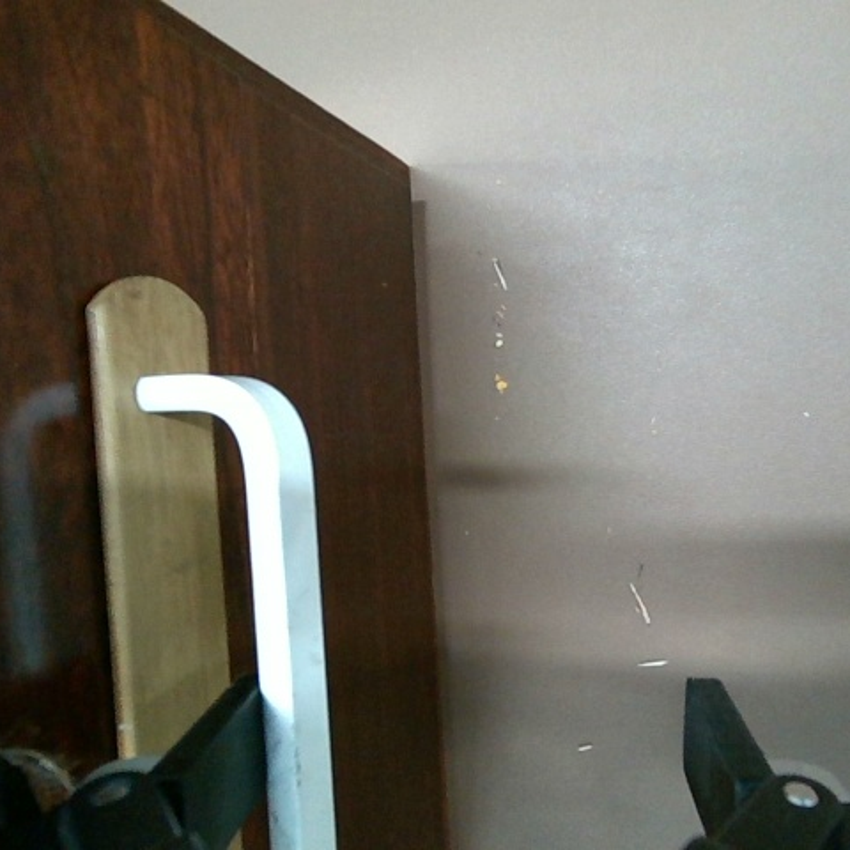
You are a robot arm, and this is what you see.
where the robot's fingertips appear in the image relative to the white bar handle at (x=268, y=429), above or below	Below
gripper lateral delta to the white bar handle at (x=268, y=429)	Left: 3.9 cm
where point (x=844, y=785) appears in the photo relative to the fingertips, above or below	Below
